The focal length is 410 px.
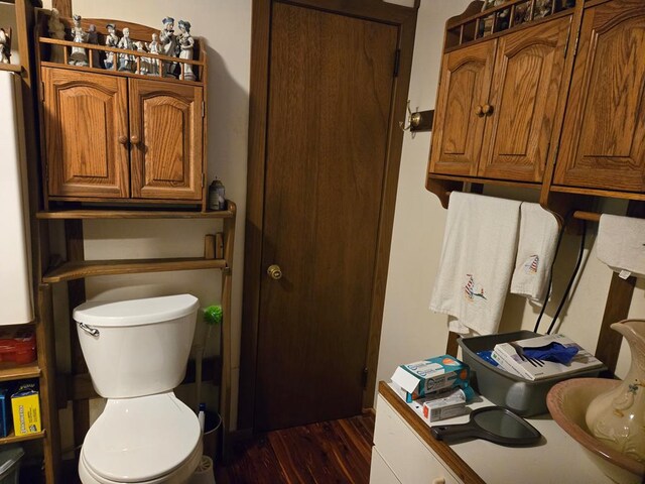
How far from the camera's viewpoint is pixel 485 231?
4.48 ft

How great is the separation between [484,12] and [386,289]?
4.58 ft

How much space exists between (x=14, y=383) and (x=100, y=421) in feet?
1.25

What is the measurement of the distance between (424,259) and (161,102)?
4.24ft

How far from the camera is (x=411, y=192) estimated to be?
79.2 inches

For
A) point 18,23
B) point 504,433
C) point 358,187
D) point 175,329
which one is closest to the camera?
point 504,433

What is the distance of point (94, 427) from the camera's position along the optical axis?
1.47 m

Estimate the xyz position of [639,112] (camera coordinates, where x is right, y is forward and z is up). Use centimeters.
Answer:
(67, 87, 27)

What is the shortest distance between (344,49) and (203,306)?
137 cm

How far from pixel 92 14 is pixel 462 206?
5.02ft

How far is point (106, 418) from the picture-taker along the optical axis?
4.98ft

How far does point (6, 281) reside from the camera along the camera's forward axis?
1.34 metres

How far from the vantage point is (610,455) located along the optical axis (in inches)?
30.5

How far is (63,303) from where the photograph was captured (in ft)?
5.59

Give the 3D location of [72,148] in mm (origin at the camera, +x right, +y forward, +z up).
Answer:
(-863, 1411, 321)

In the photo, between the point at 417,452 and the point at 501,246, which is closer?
the point at 417,452

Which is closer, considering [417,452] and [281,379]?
[417,452]

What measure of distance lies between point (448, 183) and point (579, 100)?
0.65 meters

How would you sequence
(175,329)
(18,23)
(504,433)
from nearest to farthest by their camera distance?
1. (504,433)
2. (18,23)
3. (175,329)

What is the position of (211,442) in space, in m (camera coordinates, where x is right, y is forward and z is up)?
(-0.51, 1.86, -0.91)

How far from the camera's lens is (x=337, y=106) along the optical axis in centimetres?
197

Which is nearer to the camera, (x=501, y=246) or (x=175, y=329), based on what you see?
(x=501, y=246)

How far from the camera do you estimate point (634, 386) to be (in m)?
0.85
